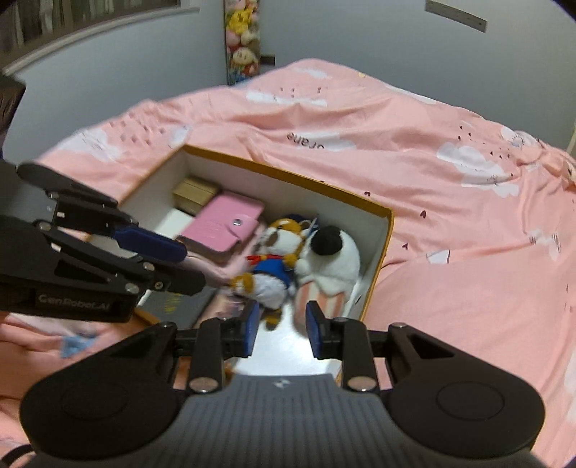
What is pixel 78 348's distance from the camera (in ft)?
0.823

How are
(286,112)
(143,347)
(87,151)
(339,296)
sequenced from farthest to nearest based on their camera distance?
(286,112)
(87,151)
(339,296)
(143,347)

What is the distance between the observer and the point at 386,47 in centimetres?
133.8

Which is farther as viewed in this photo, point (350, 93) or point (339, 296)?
point (350, 93)

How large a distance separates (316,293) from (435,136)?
469 mm

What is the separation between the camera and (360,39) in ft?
4.495

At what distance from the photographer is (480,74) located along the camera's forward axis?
1.126 metres

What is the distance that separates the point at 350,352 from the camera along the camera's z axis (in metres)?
0.076

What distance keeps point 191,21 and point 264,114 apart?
1.491 metres

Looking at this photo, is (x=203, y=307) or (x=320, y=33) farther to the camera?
(x=320, y=33)

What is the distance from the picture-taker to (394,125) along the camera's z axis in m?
0.500

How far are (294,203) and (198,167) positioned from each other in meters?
0.151

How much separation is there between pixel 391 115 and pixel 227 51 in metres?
1.750

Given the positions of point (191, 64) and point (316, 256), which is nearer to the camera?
point (316, 256)

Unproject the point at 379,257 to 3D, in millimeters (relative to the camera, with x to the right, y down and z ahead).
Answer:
(97, 16, 259)

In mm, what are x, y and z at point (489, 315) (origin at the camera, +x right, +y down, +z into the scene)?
(220, 78, 217)

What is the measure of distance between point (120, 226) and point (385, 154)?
45.5 centimetres

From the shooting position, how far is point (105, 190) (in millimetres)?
357

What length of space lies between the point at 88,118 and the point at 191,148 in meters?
1.250

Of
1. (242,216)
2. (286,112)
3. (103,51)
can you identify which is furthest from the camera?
(103,51)

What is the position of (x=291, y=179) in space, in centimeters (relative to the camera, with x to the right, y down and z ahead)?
(1.0, -7.2, 30.5)

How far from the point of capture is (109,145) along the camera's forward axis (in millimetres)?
481

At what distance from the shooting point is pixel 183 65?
1.421 metres
